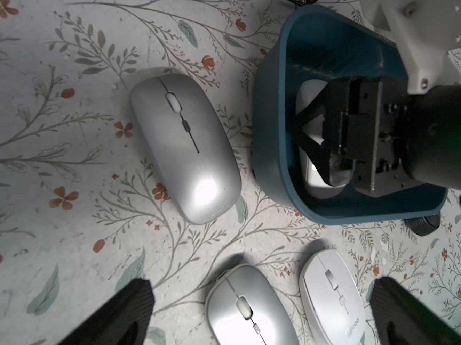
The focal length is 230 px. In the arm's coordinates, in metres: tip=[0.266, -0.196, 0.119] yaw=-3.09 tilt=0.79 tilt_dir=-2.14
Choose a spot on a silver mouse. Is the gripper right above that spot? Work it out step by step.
Silver mouse: at (185, 147)
Spot straight below the gripper: (190, 243)
Gap right in the image ≈ -0.013 m
Gap up in the image ≈ 0.067 m
Image right, in the arm's axes = (cos(yaw), sin(yaw)) = (cos(-3.09), sin(-3.09)) = (-0.999, -0.052)
Image up, in the arm's axes = (-sin(yaw), cos(yaw)) = (0.052, -0.999)
Move = gap right × image right + gap up × image up = -0.013 × (-0.999, -0.052) + 0.067 × (0.052, -0.999) = (0.016, -0.066) m
Target = tip + move = (0.266, -0.196) + (0.016, -0.066) = (0.282, -0.262) m
Distance to move = √(0.016² + (-0.066)²) = 0.068 m
Lined up (within 0.02 m)? 0.068 ≥ 0.02, so no
